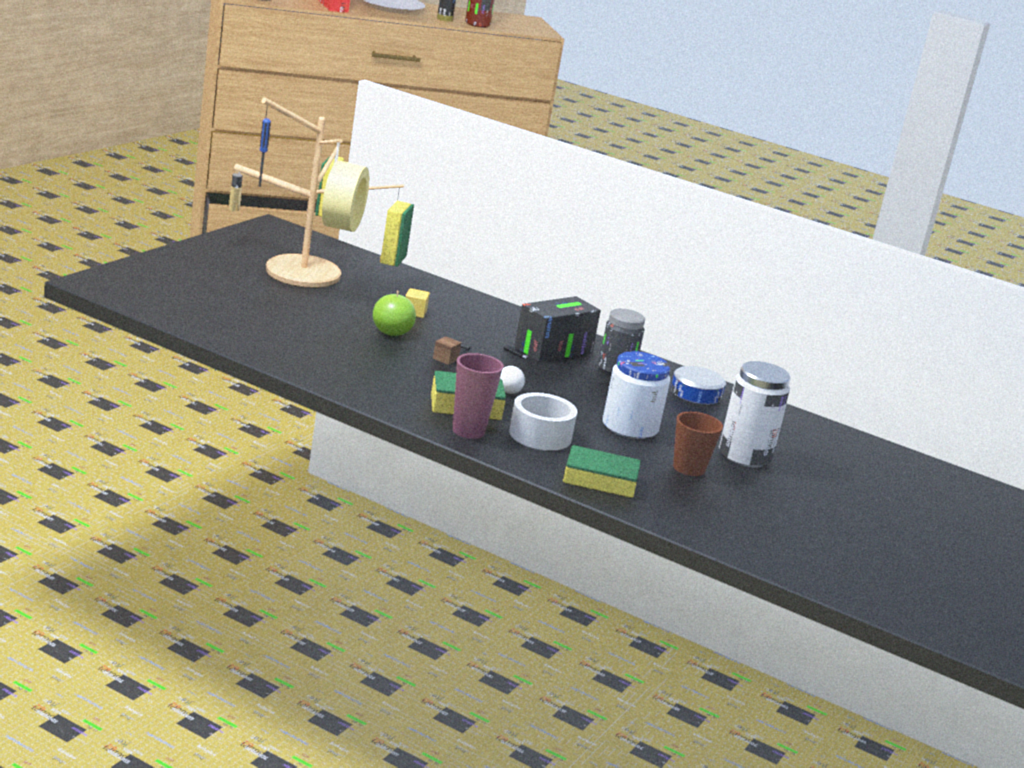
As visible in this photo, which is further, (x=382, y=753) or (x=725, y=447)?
(x=382, y=753)

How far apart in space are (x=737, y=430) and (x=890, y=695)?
0.896 metres

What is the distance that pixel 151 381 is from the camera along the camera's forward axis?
3.940 metres

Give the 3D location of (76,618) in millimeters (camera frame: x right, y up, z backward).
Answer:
(-791, -426, -2988)

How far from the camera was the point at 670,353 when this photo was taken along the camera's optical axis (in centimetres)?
311.5

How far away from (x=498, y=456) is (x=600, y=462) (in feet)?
0.488

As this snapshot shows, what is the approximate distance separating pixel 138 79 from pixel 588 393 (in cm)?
340.0

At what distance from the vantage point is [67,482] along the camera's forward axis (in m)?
3.433

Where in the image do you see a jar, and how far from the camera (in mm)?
[637,395], 2458 mm

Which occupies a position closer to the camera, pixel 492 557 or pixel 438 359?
pixel 438 359

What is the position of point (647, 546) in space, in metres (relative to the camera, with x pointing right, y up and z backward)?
(0.184, -0.221, -2.235)

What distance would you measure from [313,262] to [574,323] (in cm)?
50.8

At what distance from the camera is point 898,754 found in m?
3.026

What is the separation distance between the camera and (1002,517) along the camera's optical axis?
8.053 feet

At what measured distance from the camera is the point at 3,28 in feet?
16.284

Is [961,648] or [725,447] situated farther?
[725,447]

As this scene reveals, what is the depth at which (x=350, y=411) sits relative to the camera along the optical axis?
242.9 cm

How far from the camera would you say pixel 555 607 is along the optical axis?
3.300 m
